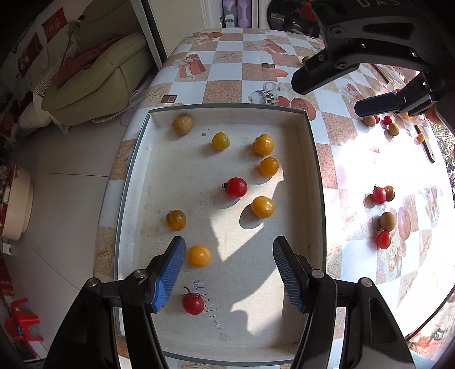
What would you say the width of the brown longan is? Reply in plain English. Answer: The brown longan measures 2.8 centimetres across.
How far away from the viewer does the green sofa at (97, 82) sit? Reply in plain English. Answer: The distance from the camera to the green sofa is 60.0 centimetres.
